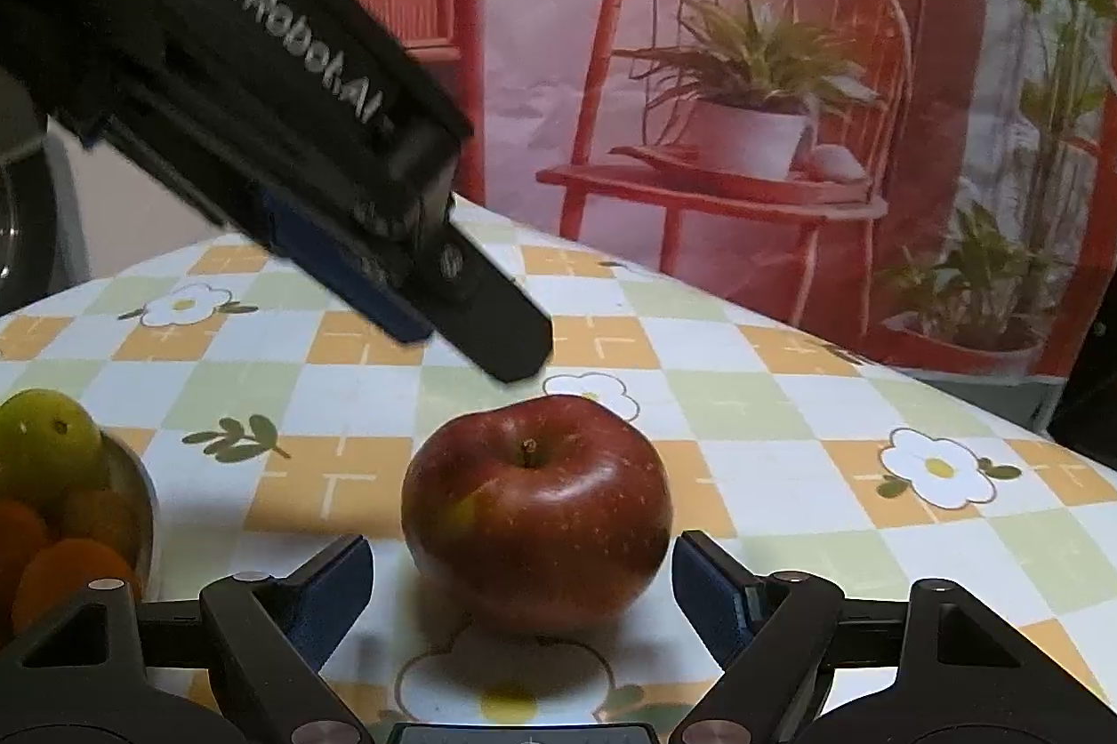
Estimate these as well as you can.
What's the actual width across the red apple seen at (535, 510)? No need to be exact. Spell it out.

Six centimetres.

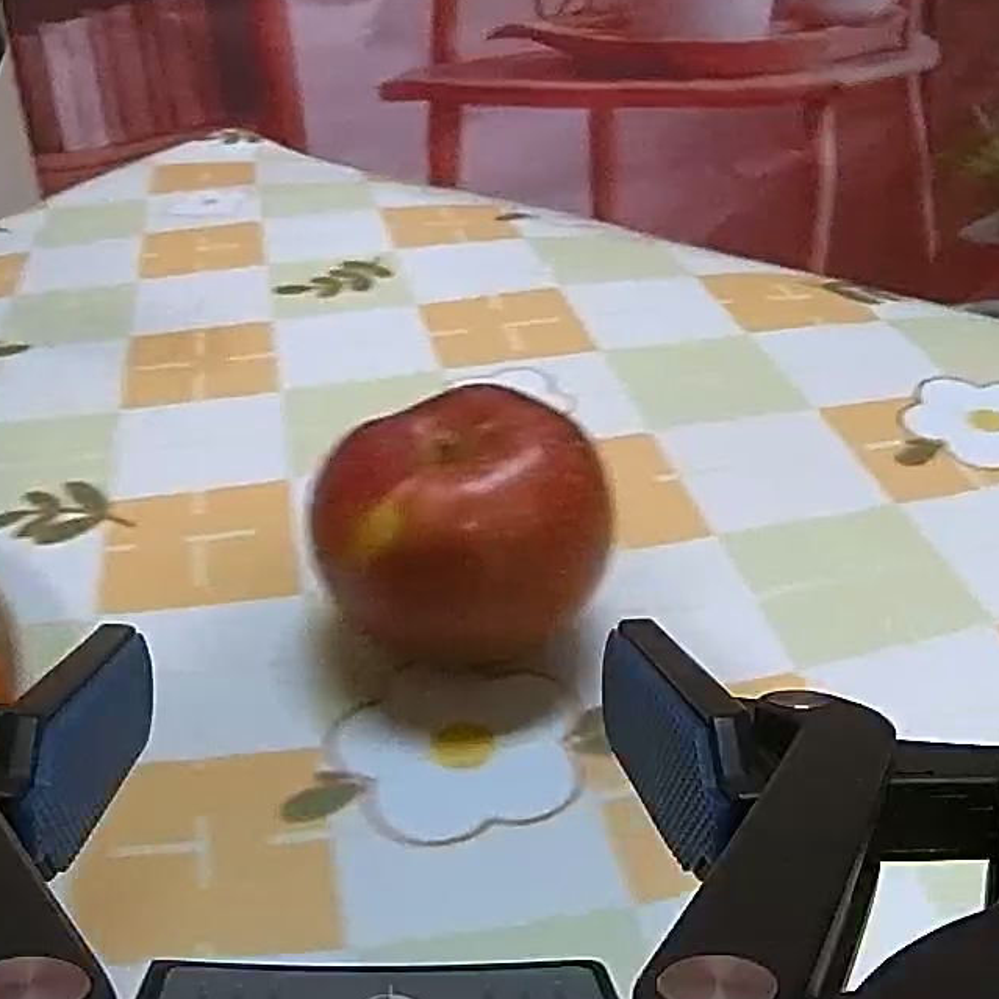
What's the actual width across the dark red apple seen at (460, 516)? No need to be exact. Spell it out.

Six centimetres.

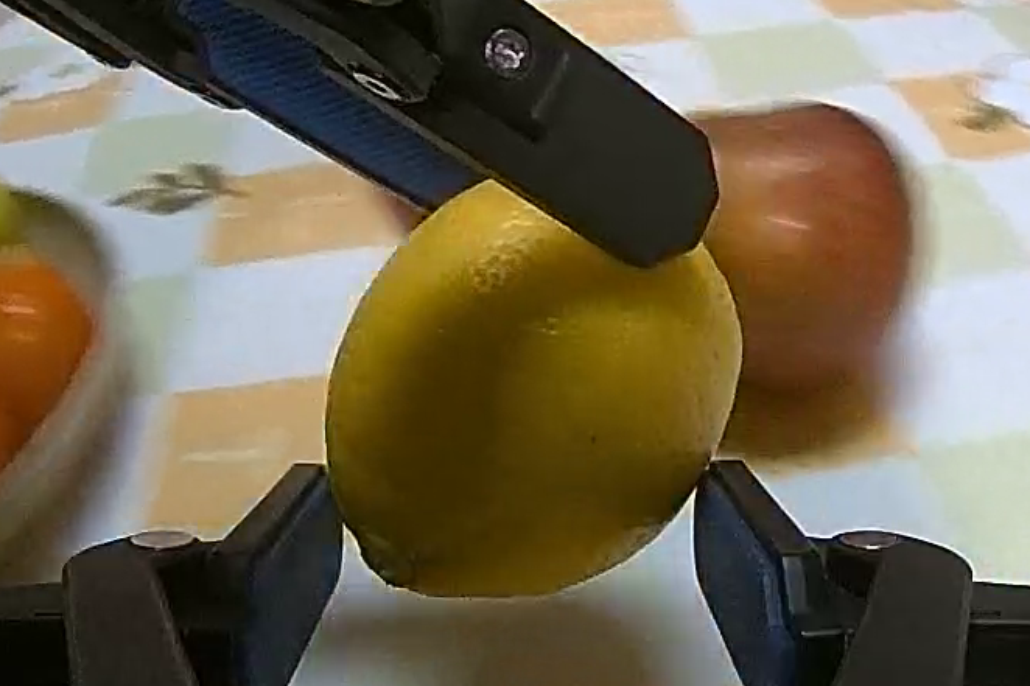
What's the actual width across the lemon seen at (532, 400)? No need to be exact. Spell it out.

Five centimetres.

